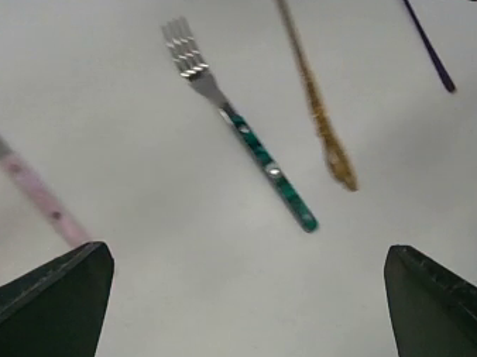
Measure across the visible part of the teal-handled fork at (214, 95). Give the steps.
Actual size ~ 21.1 cm
Endpoints: (168, 24), (299, 225)
Size in pixels = sqrt((299 - 168)**2 + (225 - 24)**2) = 240 px
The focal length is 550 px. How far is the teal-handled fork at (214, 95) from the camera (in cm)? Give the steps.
Depth = focal length * actual size / size in pixels = 550 * 21.1 / 240 = 48.4 cm
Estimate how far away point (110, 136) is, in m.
0.438
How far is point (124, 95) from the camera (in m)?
0.453
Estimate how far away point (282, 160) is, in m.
0.476
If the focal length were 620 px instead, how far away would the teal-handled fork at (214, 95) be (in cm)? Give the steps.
Depth = focal length * actual size / size in pixels = 620 * 21.1 / 240 = 54.5 cm
